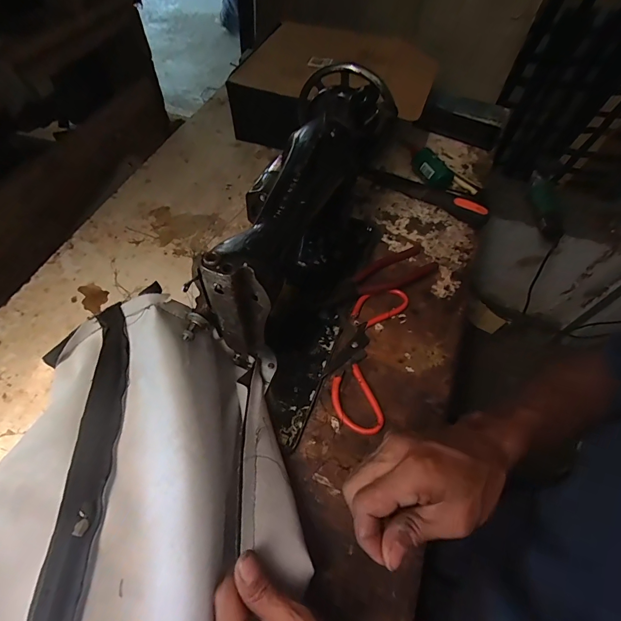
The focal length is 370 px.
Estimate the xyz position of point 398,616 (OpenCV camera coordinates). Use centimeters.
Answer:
(7.8, 27.4, 33.2)

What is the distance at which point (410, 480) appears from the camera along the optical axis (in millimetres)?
261

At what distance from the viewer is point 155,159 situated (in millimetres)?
638

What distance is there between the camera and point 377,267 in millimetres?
547

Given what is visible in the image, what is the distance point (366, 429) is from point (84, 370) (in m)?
0.29

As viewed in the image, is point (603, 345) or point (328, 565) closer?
point (328, 565)

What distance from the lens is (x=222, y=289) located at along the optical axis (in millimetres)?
307

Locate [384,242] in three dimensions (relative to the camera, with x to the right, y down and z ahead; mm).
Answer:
(116, -107, 575)

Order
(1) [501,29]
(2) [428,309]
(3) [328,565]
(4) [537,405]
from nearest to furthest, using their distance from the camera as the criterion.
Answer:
(3) [328,565] < (2) [428,309] < (1) [501,29] < (4) [537,405]

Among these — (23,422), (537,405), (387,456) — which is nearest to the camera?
(387,456)

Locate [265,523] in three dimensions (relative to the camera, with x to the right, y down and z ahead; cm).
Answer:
(-3.9, 18.2, 31.5)

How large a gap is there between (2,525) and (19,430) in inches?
5.81

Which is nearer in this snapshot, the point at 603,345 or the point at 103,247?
the point at 103,247

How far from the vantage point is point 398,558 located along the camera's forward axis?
0.26m

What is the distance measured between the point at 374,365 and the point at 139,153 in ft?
2.26

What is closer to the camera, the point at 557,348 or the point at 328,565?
the point at 328,565

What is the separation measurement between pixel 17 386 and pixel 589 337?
4.824 feet

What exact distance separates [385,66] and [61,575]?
817 millimetres

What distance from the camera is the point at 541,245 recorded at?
1165 millimetres

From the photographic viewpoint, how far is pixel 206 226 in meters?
0.57

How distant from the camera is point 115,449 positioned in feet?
1.08

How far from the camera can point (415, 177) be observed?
642mm

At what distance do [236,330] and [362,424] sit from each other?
0.589 ft
